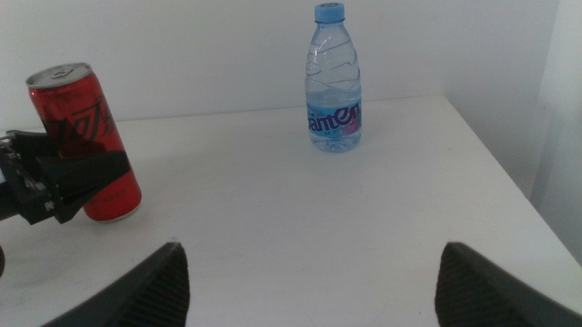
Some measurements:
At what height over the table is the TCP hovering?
The drop is 6.2 inches.
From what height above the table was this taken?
The camera is at 9.6 inches.
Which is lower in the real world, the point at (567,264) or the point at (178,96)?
It's the point at (567,264).
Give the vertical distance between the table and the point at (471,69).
It's 1.5 inches up.
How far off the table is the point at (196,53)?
Its height is 3.8 inches.
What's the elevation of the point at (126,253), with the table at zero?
It's 0.0 inches up.
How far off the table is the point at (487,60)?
It's 1.9 inches up.
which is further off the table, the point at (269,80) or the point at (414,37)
It's the point at (414,37).
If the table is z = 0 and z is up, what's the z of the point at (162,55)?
It's 3.8 inches up.
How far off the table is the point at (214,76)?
It's 2.3 inches up.
